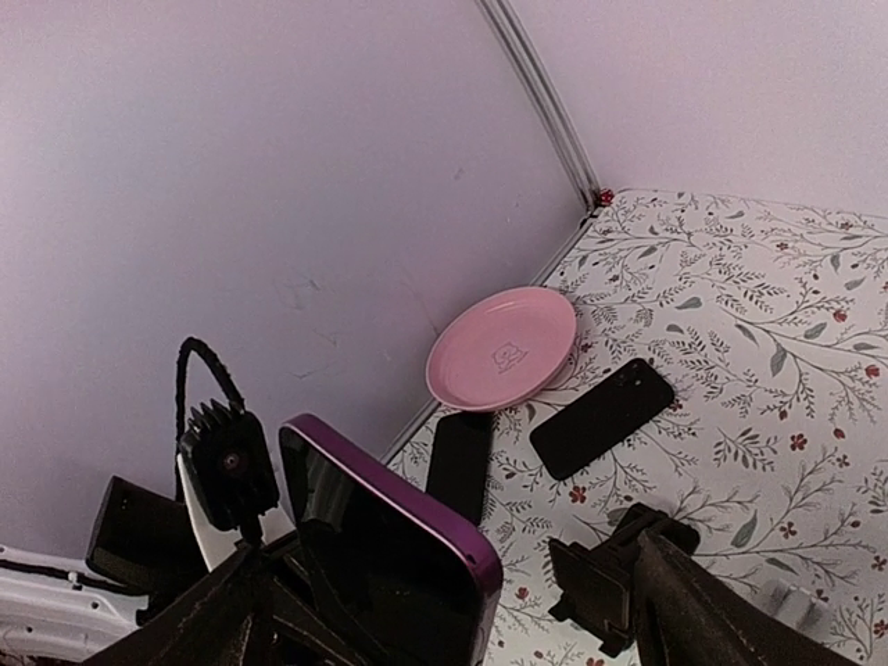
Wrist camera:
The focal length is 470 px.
| the black phone near [630, 396] lateral displacement | right: 184 mm |
| distance camera to the black phone near [630, 396] | 444 mm |
